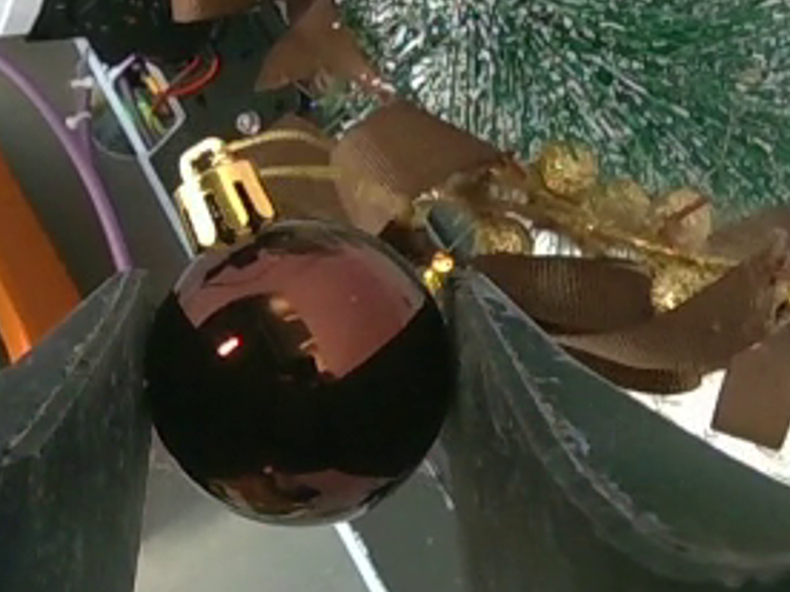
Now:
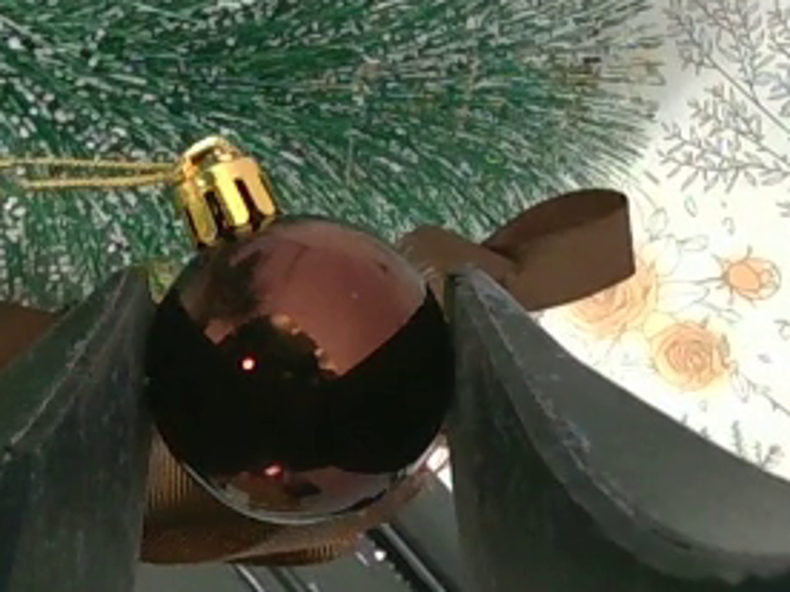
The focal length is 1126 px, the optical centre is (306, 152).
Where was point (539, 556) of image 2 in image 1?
on the gripper
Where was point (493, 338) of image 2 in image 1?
on the gripper
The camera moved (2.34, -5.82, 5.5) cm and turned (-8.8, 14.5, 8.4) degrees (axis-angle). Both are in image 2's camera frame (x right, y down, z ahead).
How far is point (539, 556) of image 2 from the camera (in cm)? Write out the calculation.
In image 1: it moves with the camera, so can't triangulate
Depth ~ 7.5 cm
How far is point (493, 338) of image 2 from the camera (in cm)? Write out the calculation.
In image 1: it moves with the camera, so can't triangulate
Depth ~ 11.4 cm
